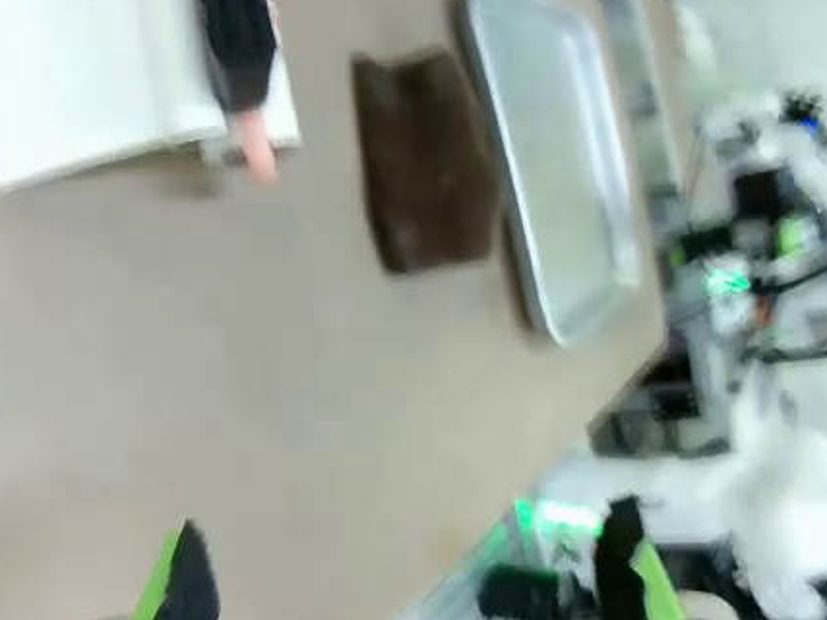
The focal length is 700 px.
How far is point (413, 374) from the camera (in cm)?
50.2
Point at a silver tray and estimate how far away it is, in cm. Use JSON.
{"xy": [535, 49], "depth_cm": 71.4}
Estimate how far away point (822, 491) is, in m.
0.66
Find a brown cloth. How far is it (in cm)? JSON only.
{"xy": [432, 188], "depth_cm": 50.7}
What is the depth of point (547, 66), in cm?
73.0
